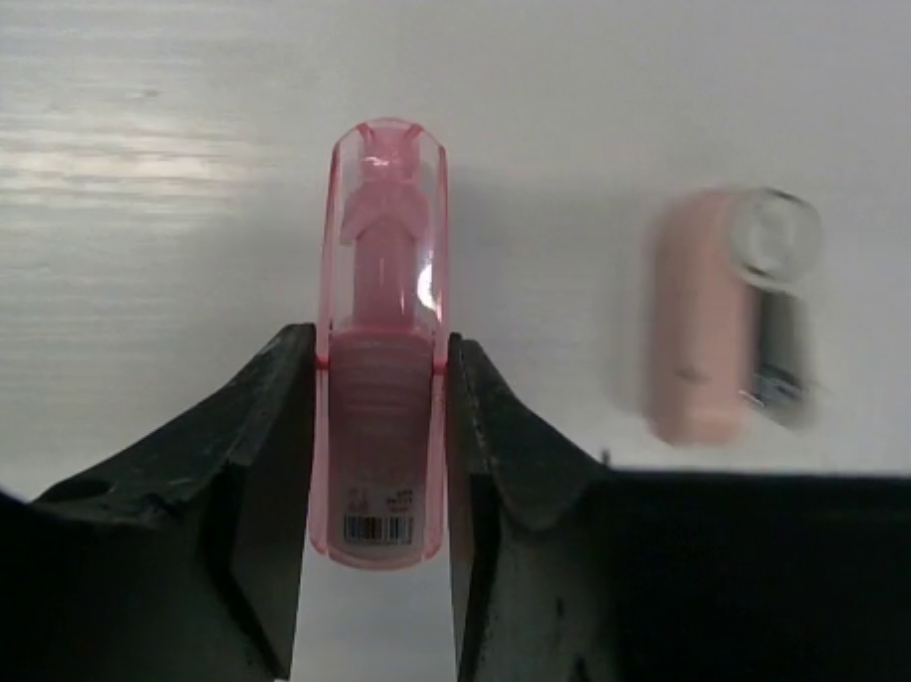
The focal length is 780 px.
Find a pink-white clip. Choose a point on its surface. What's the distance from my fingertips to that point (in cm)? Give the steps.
Where the fingertips would meet: pixel (379, 353), depth ≈ 14.9 cm
Pink-white clip: pixel (727, 315), depth ≈ 18.3 cm
Forward = object depth - fingertip depth = 18.3 - 14.9 = 3.4 cm
Right of the fingertips ≈ 8.0 cm
Down from the fingertips ≈ -0.5 cm
Straight-line distance = √(forward² + right² + down²) = √(3.4² + 8.0² + (-0.5)²) = 8.7 cm
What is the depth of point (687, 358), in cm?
19.2
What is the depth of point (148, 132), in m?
0.177
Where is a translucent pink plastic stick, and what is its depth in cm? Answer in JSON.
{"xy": [386, 237], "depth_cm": 13.6}
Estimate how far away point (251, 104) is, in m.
0.181
